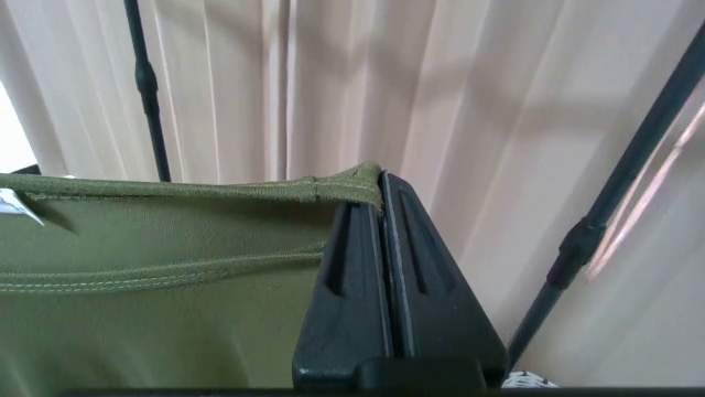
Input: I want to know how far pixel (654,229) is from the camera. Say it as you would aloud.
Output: sixty-six centimetres
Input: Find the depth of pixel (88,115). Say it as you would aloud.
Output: one hundred six centimetres
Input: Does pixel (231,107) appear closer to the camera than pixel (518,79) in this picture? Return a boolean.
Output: false
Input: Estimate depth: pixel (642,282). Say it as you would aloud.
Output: seventy-two centimetres
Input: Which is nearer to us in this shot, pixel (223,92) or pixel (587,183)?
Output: pixel (587,183)
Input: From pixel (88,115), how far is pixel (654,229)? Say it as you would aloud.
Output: one hundred forty-four centimetres
